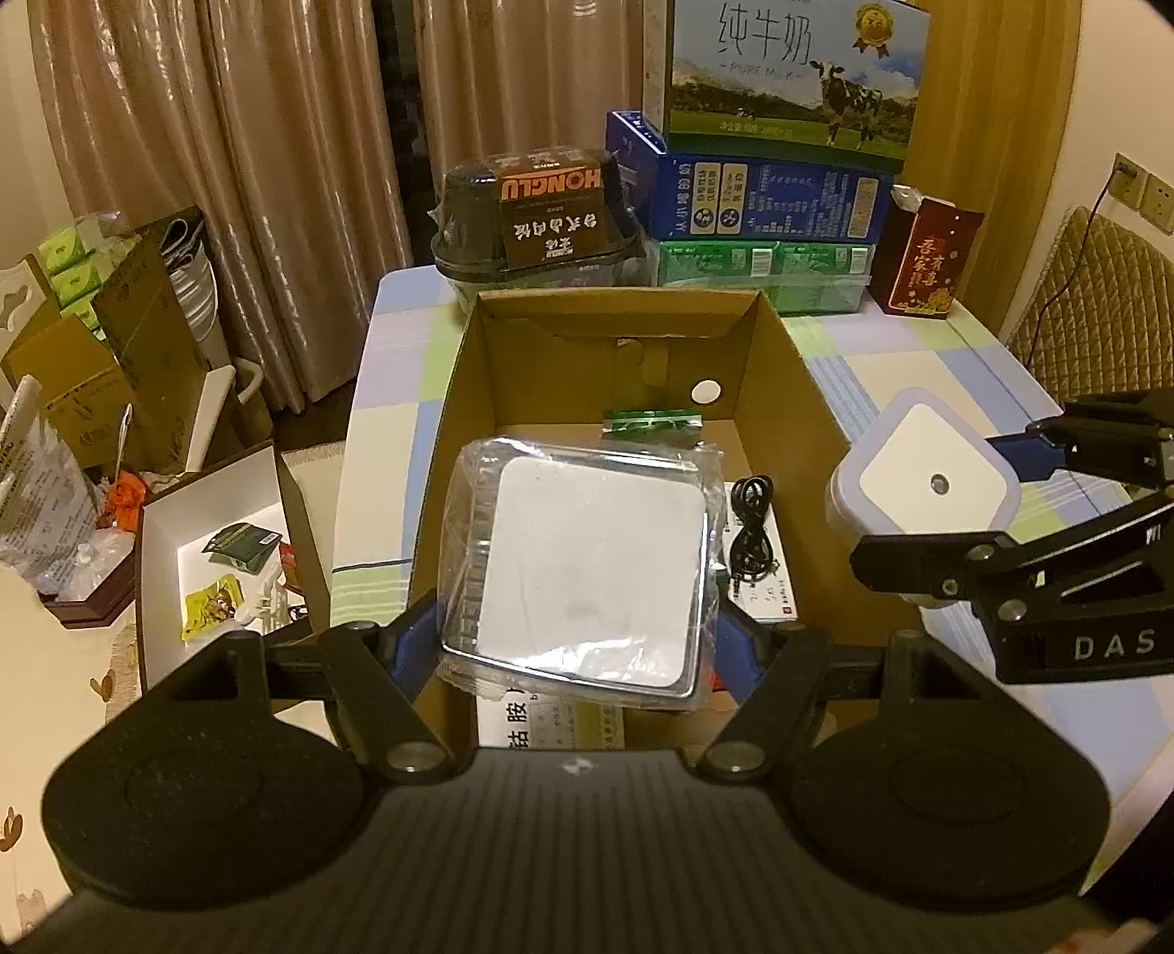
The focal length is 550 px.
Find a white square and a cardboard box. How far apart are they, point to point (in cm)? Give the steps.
White square: pixel (593, 568), depth ≈ 13.6 cm
Cardboard box: pixel (817, 81), depth ≈ 38.3 cm
Offset across the image ≈ 44.6 cm
Depth offset = 38.3 - 13.6 = 24.7 cm
Straight-line distance = √(offset across the image² + depth offset²) = √(44.6² + 24.7²) = 51.0 cm
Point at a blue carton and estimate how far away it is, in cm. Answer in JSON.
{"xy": [679, 194], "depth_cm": 47.1}
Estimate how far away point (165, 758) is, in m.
0.047
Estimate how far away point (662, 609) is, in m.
0.133
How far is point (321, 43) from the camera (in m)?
0.948
